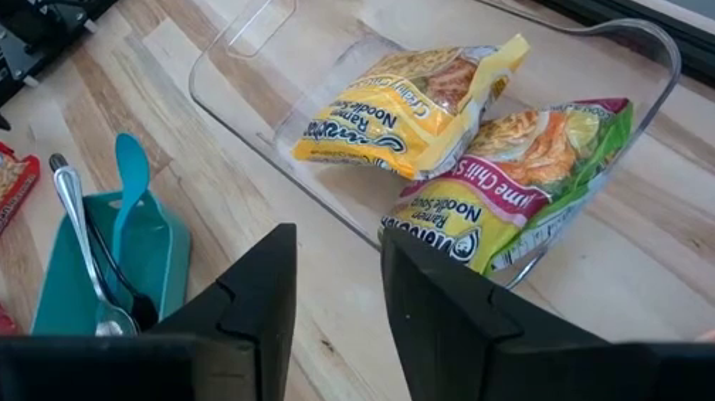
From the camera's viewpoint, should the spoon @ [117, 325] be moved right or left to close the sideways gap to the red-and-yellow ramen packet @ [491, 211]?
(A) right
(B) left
A
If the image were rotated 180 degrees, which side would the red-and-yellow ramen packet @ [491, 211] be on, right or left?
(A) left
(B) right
A
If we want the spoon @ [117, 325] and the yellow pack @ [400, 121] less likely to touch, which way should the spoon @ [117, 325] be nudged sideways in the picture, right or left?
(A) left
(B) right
A
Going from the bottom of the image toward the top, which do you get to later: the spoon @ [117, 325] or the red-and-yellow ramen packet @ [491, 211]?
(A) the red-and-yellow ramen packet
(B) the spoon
A
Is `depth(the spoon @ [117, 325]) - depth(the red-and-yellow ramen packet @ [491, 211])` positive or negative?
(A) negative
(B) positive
B
